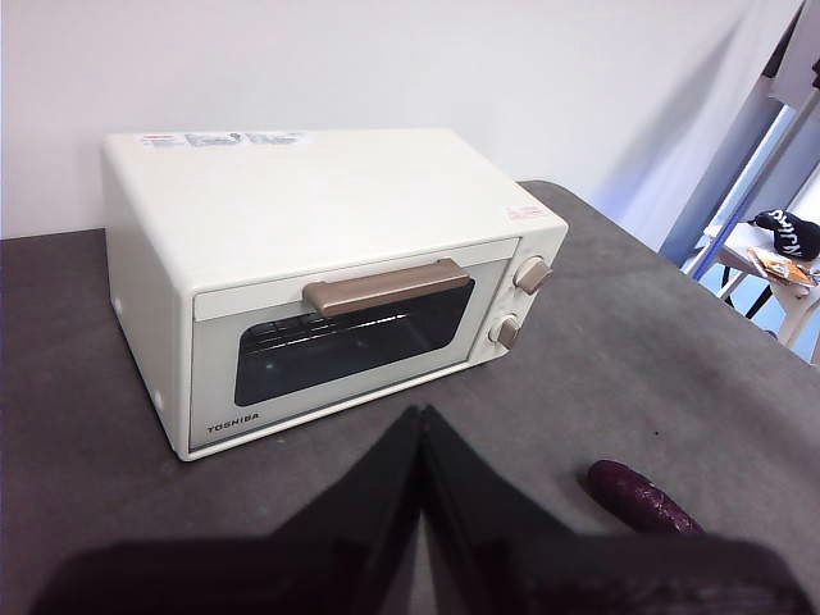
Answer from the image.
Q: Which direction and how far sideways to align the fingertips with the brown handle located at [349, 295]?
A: Roughly 2.0 in left.
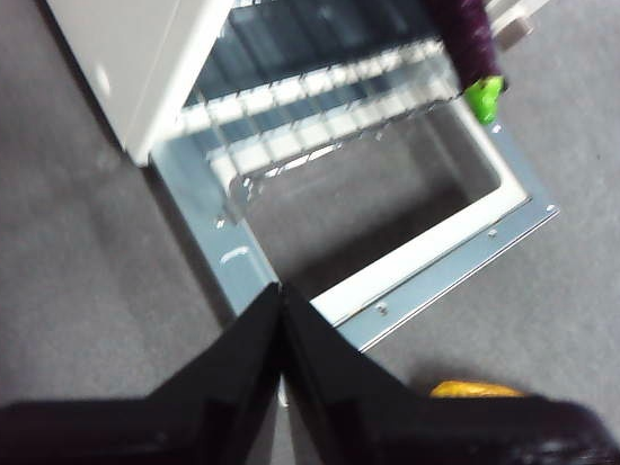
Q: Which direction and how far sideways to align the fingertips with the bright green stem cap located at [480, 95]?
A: Roughly 5.3 in right.
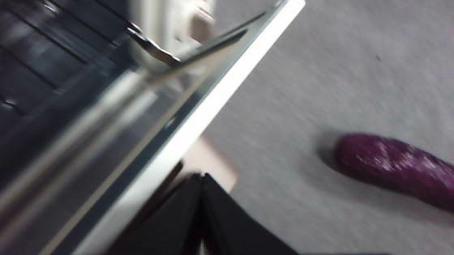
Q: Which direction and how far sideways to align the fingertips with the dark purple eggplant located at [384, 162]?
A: Roughly 5.7 in right.
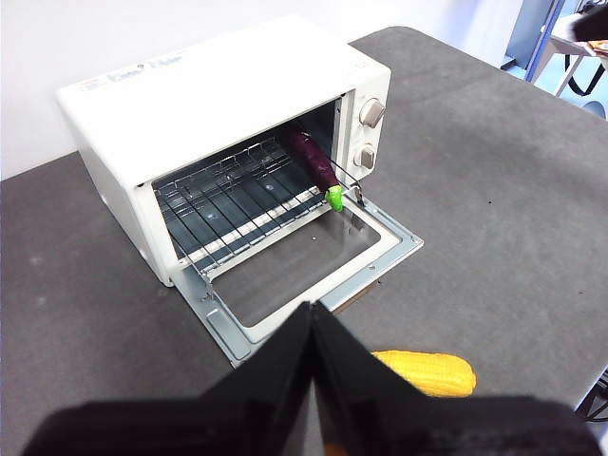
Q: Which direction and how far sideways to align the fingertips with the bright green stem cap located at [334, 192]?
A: Roughly 1.1 in right.
